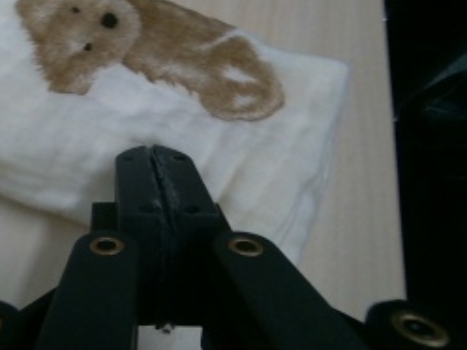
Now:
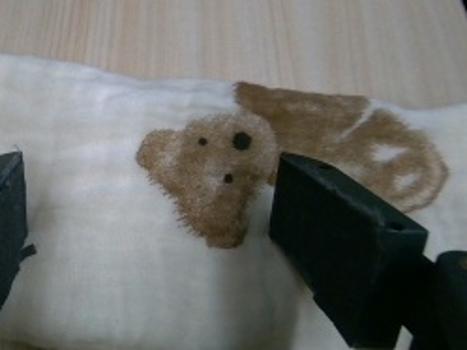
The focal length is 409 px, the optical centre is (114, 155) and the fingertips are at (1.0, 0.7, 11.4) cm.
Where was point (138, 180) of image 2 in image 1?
[11, 21]
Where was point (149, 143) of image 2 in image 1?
out of view
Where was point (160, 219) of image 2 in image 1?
[19, 54]
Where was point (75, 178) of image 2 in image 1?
out of view
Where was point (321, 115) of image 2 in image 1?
[186, 21]
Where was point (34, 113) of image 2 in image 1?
out of view
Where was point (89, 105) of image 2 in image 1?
out of view
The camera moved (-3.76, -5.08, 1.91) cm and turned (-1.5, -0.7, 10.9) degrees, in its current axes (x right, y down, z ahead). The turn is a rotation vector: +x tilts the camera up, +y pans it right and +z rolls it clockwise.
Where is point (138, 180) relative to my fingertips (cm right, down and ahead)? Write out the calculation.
Match in image 1: (11, 21)
Lens distortion: small
Corrected for the turn = (11, 21) rotated by (1.5, 0.7, -10.9) degrees = (-9, 31)
Shift in y = 31 - 180 = -149 px
Pixels from centre = 31 - 155 = -124 px
Depth = (focal length * move down - pixels from centre * move ahead) / shift = (409 * (-5.08) - (-124) * 1.91) / (-149) = (-2077.72 - (-236.84)) / (-149) = -1840.88 / (-149) = 12.4 cm
Right of the camera = (x - centre x) * depth / focal length = (138 - 114) * 12.4 / 409 = 0.7 cm
Down from the camera = (y - centre y) * depth / focal length = (180 - 155) * 12.4 / 409 = 0.8 cm
From the fingertips = (right, down, depth) - fingertips = (0.7, 0.8, 12.4) - (1.0, 0.7, 11.4) = (-0.3, 0.1, 1.0) cm
Between the fingers? maybe
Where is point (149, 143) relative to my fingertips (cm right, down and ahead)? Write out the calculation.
Match in image 1: out of view, so can't triangulate
Depth ~ 12.4 cm
Right of the camera = (x - centre x) * depth / focal length = (149 - 114) * 12.4 / 409 = 1.1 cm
Down from the camera = (y - centre y) * depth / focal length = (143 - 155) * 12.4 / 409 = -0.4 cm
From the fingertips = (right, down, depth) - fingertips = (1.1, -0.4, 12.4) - (1.0, 0.7, 11.4) = (0.1, -1.1, 1.0) cm
Between the fingers? maybe
